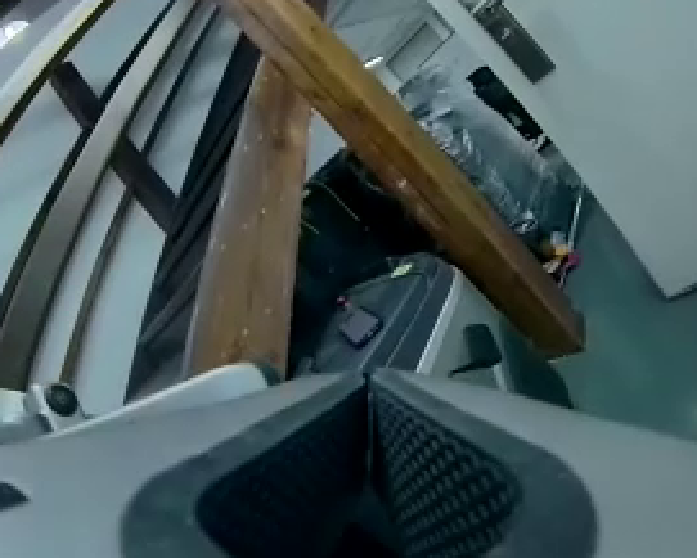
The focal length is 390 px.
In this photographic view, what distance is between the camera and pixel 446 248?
1248 mm

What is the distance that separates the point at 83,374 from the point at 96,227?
2.547 feet

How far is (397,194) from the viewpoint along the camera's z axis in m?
1.200

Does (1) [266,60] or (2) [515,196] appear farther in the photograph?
(2) [515,196]

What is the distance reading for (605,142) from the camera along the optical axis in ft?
2.799

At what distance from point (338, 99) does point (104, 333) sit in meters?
1.644

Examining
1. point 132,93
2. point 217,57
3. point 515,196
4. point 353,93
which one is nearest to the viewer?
point 132,93

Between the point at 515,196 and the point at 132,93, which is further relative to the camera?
the point at 515,196

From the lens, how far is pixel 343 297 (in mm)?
1127

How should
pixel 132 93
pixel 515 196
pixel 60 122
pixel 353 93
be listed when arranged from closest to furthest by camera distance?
pixel 132 93, pixel 353 93, pixel 515 196, pixel 60 122

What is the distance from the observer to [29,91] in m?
0.579

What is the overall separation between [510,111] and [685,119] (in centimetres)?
287.0

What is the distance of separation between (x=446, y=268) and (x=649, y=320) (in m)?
0.801

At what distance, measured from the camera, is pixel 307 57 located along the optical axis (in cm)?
102.4

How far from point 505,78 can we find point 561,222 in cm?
111.1

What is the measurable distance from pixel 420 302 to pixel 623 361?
30.99 inches

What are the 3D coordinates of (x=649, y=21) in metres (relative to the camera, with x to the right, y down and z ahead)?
(0.690, -0.546, 0.608)

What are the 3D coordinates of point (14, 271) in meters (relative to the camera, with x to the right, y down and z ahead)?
(-1.649, 0.042, 1.626)

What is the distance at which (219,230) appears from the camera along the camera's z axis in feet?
2.737

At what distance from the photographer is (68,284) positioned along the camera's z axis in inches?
70.31

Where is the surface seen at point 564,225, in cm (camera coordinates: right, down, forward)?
(106.4, -23.2, 175.0)

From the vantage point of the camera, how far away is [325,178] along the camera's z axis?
168.7 cm

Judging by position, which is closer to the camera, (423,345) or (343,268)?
(423,345)
